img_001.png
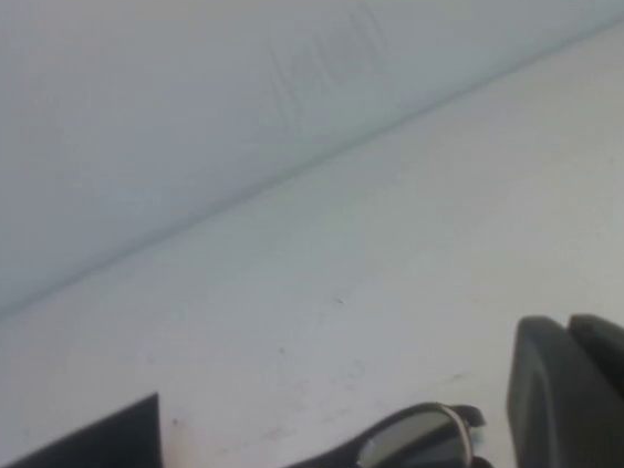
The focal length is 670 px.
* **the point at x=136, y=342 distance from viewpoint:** 77.3 centimetres
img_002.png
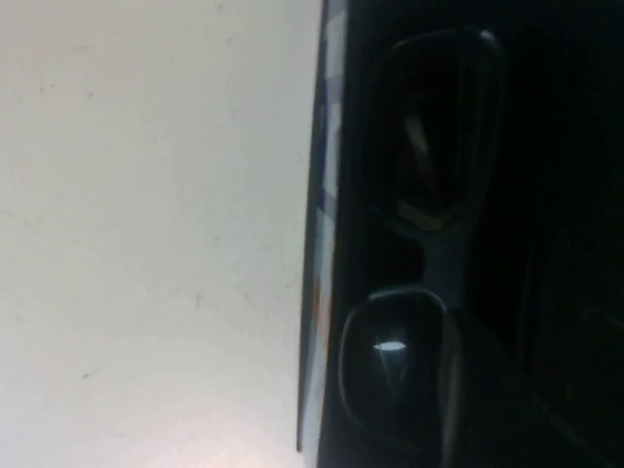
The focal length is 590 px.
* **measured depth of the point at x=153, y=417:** 21.1 centimetres
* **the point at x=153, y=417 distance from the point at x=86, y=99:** 11.0 centimetres
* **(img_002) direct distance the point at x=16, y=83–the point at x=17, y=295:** 6.7 centimetres
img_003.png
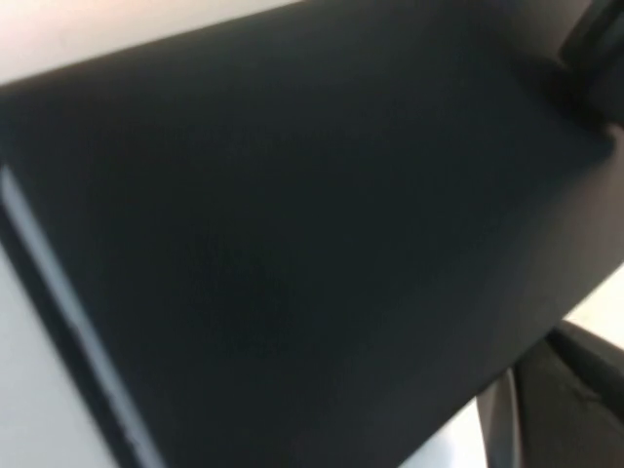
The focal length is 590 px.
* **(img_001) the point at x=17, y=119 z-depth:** 83.8 centimetres
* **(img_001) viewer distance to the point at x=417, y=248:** 60.8 centimetres
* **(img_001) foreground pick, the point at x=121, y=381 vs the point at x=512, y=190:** the point at x=512, y=190
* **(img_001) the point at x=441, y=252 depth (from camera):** 58.1 centimetres
